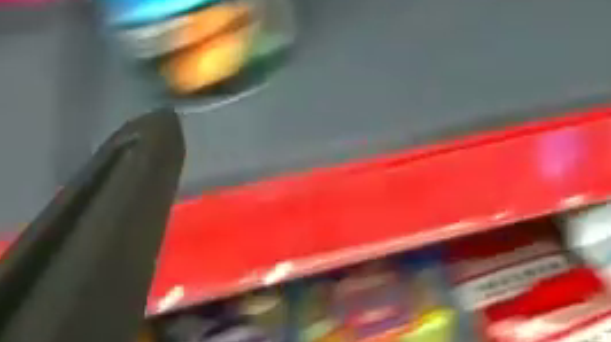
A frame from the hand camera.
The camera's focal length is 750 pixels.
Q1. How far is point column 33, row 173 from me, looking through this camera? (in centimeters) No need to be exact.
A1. 32cm.

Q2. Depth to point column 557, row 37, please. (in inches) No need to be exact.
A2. About 13in from the camera.

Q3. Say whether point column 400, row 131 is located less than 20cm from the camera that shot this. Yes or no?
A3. no

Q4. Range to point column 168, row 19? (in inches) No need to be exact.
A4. I'd say 12in.

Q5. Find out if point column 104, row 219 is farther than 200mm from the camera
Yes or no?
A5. no

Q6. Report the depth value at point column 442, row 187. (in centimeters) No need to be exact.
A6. The depth is 30cm.

